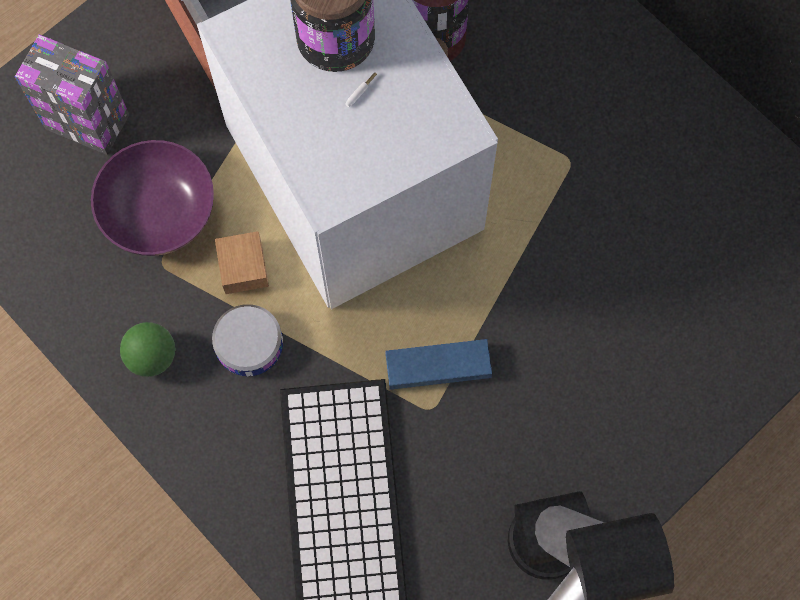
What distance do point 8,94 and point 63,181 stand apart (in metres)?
0.148

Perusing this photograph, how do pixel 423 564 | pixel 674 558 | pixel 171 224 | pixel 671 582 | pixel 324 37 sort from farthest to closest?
1. pixel 674 558
2. pixel 171 224
3. pixel 423 564
4. pixel 324 37
5. pixel 671 582

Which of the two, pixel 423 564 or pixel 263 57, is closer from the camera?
pixel 263 57

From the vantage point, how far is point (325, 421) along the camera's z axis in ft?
5.642

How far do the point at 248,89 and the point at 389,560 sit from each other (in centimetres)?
57.1

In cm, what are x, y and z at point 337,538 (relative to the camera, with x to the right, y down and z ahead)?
(-7.4, 28.2, 167.4)

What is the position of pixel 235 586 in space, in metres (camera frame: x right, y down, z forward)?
(-0.273, 0.476, 2.346)

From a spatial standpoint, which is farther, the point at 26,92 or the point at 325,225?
the point at 26,92

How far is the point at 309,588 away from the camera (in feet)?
5.435

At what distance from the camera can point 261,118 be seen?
1557 mm

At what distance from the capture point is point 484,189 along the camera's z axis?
5.467ft

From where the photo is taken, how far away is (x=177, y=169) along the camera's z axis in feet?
5.965

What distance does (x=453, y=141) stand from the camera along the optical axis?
154.7 cm

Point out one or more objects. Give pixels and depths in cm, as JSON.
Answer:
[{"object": "bowl", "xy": [152, 197], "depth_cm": 181.9}, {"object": "can", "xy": [247, 340], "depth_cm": 172.9}]

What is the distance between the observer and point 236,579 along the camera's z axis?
235.0 centimetres

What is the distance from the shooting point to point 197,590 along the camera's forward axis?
234.5cm

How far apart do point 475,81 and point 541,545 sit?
654 millimetres

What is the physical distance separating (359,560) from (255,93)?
55.8 centimetres
